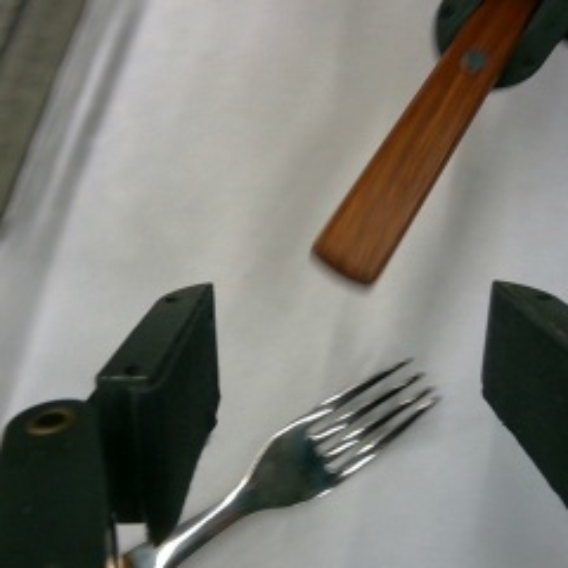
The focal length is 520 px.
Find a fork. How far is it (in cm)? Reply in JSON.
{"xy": [334, 439], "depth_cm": 16.5}
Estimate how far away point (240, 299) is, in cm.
17.9
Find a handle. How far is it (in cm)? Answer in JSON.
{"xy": [372, 218], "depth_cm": 11.6}
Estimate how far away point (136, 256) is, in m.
0.186
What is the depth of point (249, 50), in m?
0.203
